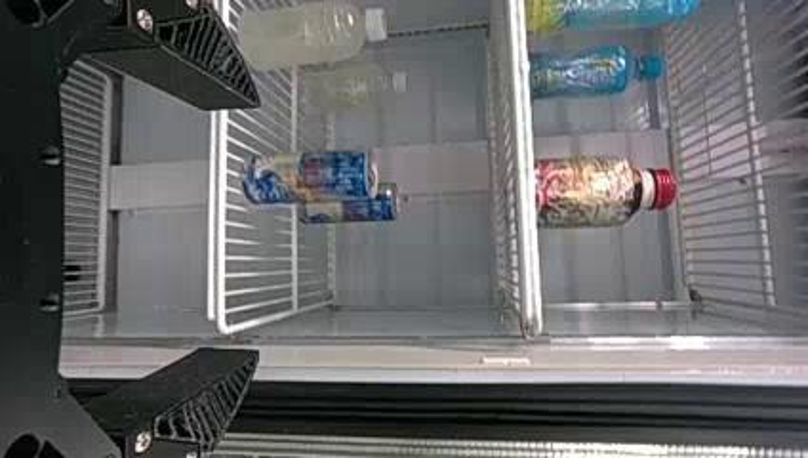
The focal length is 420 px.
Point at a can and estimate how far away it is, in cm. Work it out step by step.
Location: (368, 210)
Edge pixels: (303, 208), (400, 201)
Size in pixels = √((400 − 303)² + (208 − 201)²) = 97 px
Real size ≈ 13.0 cm
Depth = focal length × real size / size in pixels = 420 × 13.0 / 97 = 56.3 cm
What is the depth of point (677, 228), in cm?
64.8
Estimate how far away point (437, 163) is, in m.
0.703
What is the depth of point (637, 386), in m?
0.263
